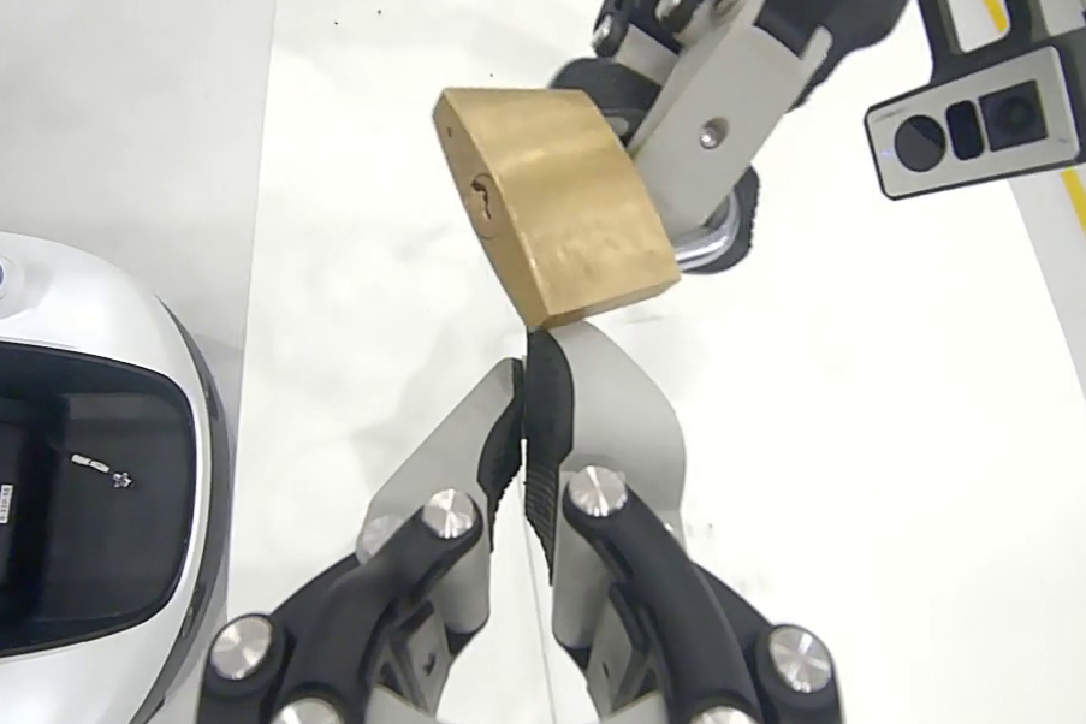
Question: Give me a length estimate for the brass padlock seen at (559, 208).
Answer: 0.047 metres.

Question: how wide would u say the brass padlock seen at (559, 208) is
Answer: 0.033 metres.

Question: So how far is the keyhole seen at (481, 195) from the brass padlock seen at (559, 208)?
Answer: 0.016 metres.

